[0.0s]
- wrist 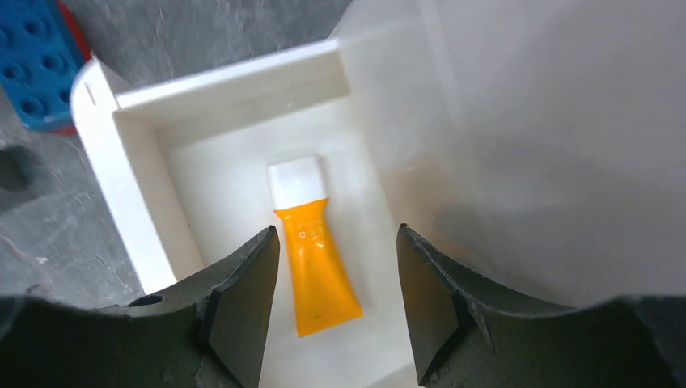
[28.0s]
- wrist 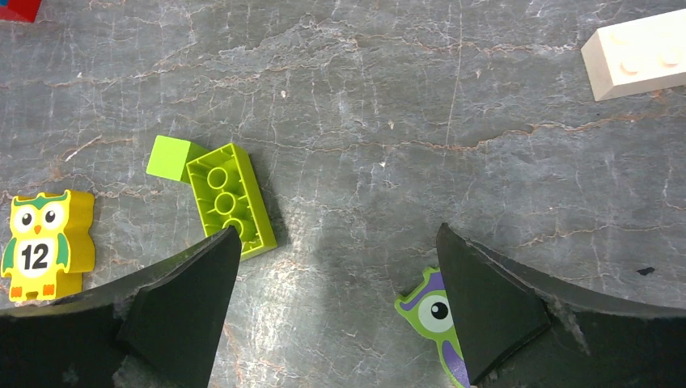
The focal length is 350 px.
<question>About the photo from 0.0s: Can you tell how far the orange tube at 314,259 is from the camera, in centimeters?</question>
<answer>21.7 cm.</answer>
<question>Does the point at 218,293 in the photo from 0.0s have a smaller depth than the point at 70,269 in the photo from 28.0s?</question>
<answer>Yes.</answer>
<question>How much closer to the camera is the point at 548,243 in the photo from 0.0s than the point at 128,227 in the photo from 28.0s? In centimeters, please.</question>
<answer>15.0 cm.</answer>
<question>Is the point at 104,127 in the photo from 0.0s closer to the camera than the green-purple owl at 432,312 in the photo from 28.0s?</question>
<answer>Yes.</answer>
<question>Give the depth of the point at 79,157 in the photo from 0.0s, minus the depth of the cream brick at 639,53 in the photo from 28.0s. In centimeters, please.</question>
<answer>3.4 cm.</answer>
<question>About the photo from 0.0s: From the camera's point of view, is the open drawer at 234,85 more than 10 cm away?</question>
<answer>Yes.</answer>
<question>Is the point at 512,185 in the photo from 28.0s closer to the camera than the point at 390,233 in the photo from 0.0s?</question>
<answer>Yes.</answer>
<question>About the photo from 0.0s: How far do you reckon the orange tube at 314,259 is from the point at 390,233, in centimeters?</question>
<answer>6.2 cm.</answer>
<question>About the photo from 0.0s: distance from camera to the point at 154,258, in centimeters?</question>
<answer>14.6 cm.</answer>
